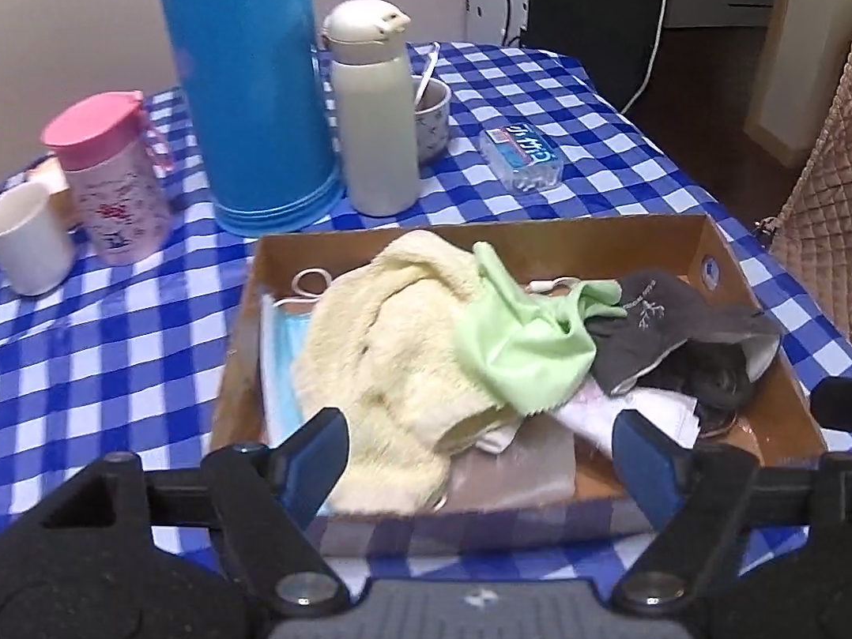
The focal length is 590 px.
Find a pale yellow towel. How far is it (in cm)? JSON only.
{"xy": [379, 359], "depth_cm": 33.1}
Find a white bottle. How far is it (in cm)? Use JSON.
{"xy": [375, 114], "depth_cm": 46.1}
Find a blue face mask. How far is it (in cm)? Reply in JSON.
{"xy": [277, 359], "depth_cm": 37.9}
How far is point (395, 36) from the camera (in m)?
0.423
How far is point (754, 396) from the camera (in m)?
0.362
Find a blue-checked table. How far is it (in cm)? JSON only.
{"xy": [71, 359], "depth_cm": 39.3}
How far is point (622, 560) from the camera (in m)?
0.305
